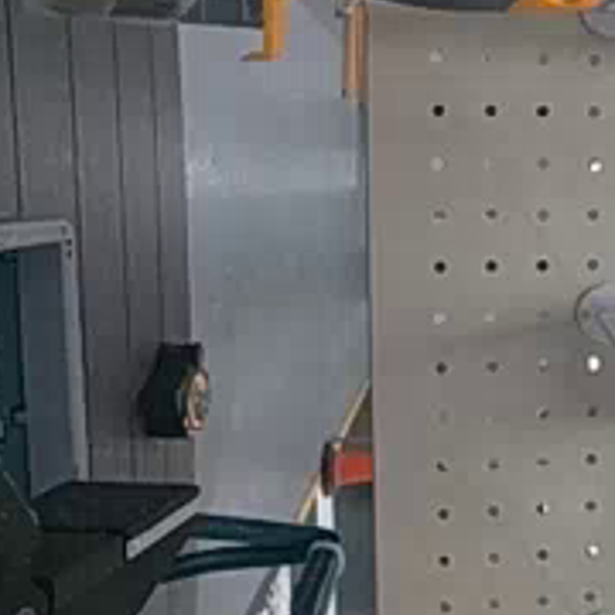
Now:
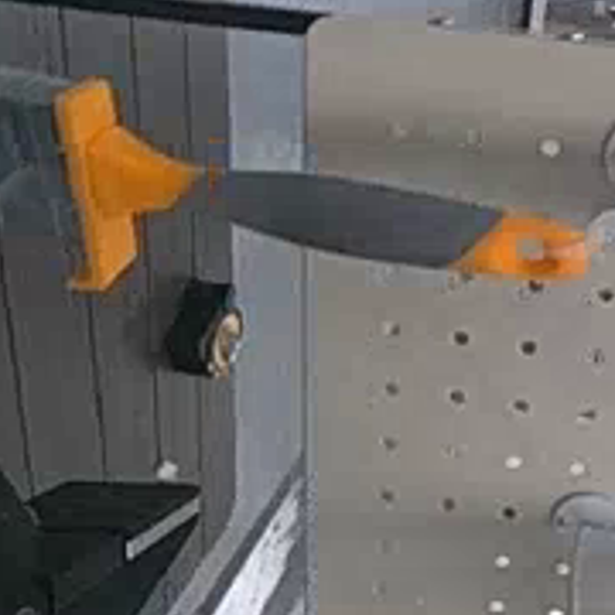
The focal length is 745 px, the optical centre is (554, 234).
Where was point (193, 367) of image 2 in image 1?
[167, 427]
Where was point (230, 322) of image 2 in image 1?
[199, 381]
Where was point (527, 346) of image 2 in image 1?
[541, 165]
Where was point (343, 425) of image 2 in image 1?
[402, 256]
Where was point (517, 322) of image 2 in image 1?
[532, 144]
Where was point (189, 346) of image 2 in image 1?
[165, 401]
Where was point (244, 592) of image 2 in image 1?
out of view
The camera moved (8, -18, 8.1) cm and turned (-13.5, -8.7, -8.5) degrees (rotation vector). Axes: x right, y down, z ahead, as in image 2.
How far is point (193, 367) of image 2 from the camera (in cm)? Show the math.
In image 1: (167, 427)
Lens distortion: small
Corrected for the turn = (167, 427) rotated by (13.5, 8.7, 8.5) degrees = (299, 196)
Shift in y = 196 - 367 = -171 px
Pixels from centre = 196 - 234 = -38 px
Depth = (focal length * move down - pixels from centre * move ahead) / shift = (745 * (-18) - (-38) * 8.1) / (-171) = (-13410 - (-307.8)) / (-171) = -13102.2 / (-171) = 76.6 cm
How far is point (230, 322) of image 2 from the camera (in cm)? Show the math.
In image 1: (199, 381)
Lens distortion: small
Corrected for the turn = (199, 381) rotated by (13.5, 8.7, 8.5) degrees = (328, 158)
Shift in y = 158 - 322 = -164 px
Pixels from centre = 158 - 234 = -76 px
Depth = (focal length * move down - pixels from centre * move ahead) / shift = (745 * (-18) - (-76) * 8.1) / (-164) = (-13410 - (-615.6)) / (-164) = -12794.4 / (-164) = 78.0 cm
